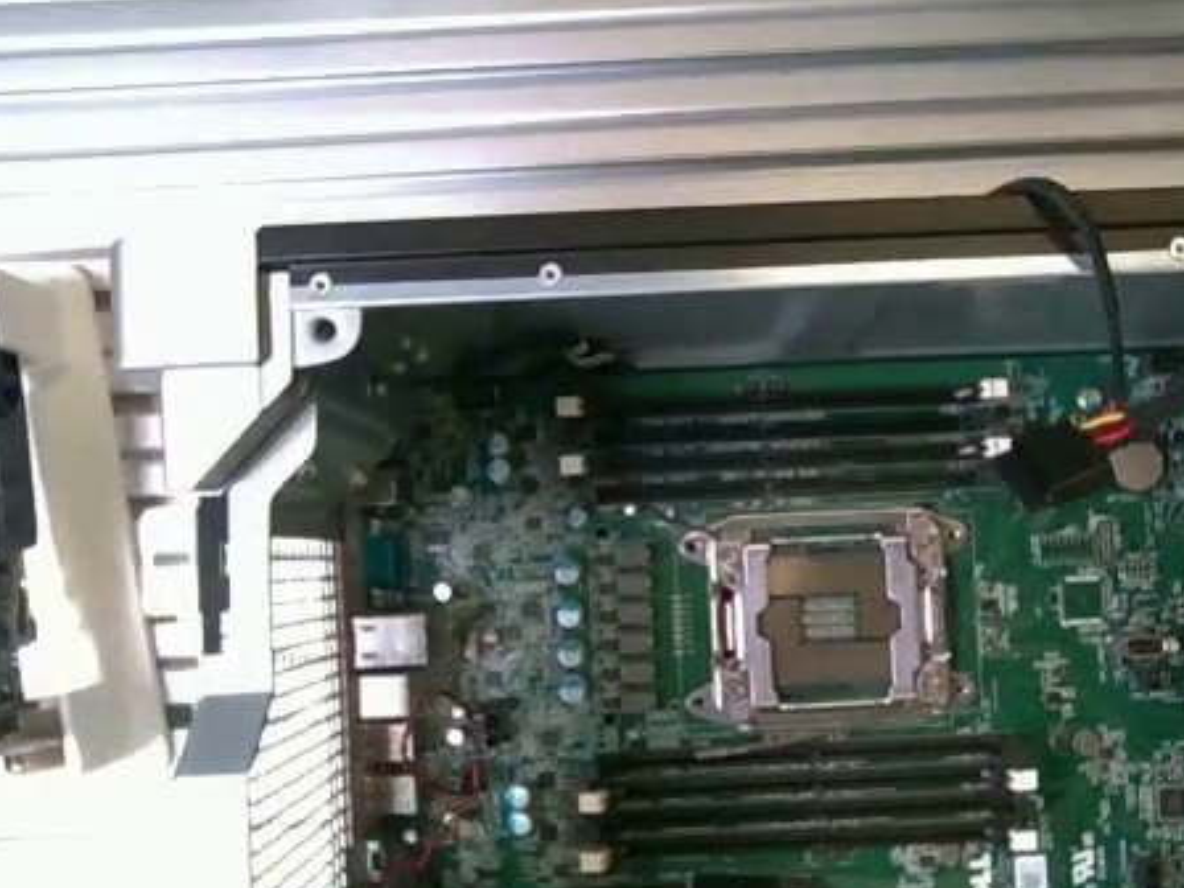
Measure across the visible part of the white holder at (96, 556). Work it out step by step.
Real span ≈ 18.3 cm
Edge pixels: (28, 273), (105, 764)
Span in pixels = √((105 − 28)² + (764 − 273)²) = 497 px
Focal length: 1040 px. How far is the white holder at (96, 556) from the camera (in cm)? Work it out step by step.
Depth = focal length × real span / span in pixels = 1040 × 18.3 / 497 = 38.3 cm
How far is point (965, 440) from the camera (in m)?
0.373
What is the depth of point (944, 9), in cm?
40.3
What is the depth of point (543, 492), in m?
0.376
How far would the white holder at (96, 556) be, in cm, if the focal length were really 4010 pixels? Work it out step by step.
Depth = focal length × real span / span in pixels = 4010 × 18.3 / 497 = 147.7 cm
